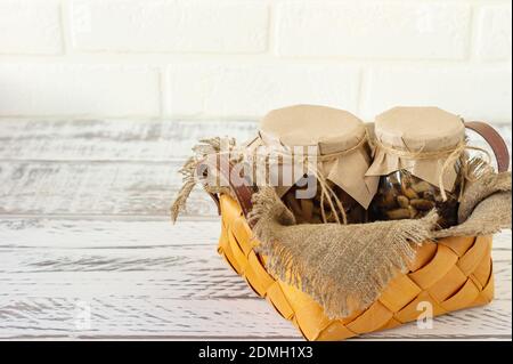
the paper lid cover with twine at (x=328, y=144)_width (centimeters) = 12
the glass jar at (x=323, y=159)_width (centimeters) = 10
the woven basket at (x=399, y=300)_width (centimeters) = 23
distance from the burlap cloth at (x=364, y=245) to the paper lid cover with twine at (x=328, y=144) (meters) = 0.12
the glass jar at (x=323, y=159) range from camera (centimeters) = 111
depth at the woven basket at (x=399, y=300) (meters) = 1.07
